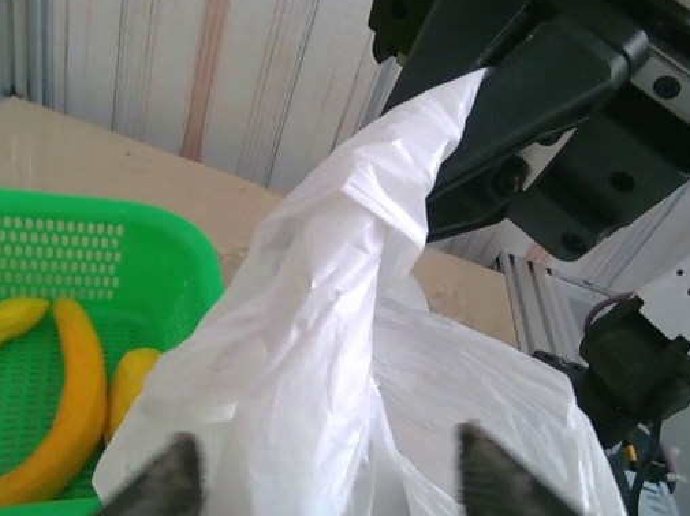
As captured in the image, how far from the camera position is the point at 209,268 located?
0.40 meters

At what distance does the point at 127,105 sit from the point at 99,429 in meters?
0.54

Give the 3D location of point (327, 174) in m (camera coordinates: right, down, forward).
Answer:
(-0.004, -0.016, 0.103)

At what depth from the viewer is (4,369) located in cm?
37.0

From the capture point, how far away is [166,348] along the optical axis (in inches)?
16.68

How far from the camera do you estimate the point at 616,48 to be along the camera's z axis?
0.383 feet

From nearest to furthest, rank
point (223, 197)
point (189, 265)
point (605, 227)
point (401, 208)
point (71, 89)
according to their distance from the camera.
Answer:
point (401, 208) → point (605, 227) → point (189, 265) → point (223, 197) → point (71, 89)

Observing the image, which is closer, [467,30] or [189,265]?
[467,30]

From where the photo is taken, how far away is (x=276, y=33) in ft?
2.19

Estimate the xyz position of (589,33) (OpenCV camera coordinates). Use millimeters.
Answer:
(52, -48, 117)

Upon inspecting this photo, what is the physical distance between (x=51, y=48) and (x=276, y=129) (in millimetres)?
323

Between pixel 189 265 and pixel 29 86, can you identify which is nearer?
pixel 189 265

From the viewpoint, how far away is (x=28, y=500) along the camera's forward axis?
0.29 meters

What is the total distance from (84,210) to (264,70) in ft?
1.21

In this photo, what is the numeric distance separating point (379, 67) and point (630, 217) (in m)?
0.57

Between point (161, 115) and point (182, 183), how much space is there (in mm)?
148

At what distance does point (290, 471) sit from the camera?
7.7cm

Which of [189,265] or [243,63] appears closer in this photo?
[189,265]

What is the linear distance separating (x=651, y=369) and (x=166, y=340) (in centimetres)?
39.1

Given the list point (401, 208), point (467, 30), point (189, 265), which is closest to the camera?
point (401, 208)

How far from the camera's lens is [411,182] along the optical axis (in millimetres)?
101

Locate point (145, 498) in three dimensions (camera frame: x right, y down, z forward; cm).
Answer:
(-2.8, 3.4, 7.2)

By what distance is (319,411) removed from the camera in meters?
0.08
